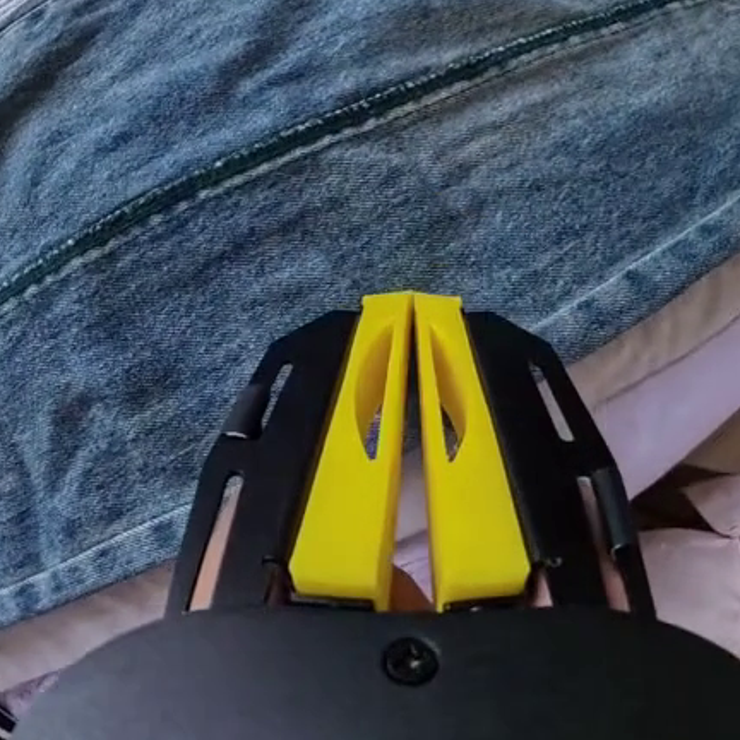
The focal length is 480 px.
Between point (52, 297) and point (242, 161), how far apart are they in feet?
0.317

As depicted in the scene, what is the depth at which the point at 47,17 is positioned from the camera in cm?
16.2

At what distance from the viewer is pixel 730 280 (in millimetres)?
194

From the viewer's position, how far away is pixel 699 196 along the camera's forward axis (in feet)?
0.621

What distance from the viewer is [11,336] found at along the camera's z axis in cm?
17.4

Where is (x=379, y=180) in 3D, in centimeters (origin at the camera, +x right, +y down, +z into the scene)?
(0.3, -7.3, 17.6)

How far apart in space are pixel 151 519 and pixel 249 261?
0.111 meters

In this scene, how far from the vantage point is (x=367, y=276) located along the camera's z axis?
0.580 ft

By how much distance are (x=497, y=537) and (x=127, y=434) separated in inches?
6.23

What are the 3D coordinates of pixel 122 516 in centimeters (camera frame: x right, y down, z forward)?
(-10.1, 6.3, 18.3)

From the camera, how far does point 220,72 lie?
0.172 m

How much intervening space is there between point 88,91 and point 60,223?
2.38 inches

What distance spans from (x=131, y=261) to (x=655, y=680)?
0.650 feet

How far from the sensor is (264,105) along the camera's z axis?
174mm

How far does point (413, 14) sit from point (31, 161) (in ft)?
0.604

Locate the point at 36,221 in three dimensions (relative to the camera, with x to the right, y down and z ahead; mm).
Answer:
(-143, -56, 172)

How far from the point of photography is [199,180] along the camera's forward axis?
17.4 centimetres

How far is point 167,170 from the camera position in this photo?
0.173m
